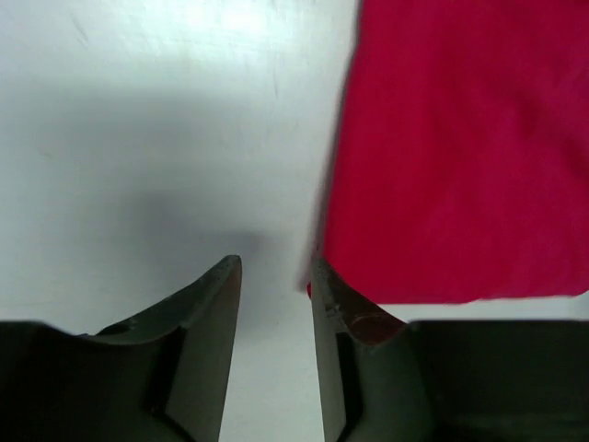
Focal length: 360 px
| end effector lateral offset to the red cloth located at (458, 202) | 10.3cm right |
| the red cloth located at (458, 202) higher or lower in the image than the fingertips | higher |
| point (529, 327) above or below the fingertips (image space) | below |
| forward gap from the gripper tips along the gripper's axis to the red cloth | 5.9cm |
